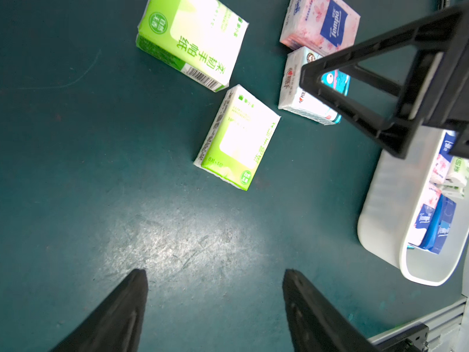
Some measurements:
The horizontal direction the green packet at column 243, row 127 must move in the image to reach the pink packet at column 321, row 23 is right.
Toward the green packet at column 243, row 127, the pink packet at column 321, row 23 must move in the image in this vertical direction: down.
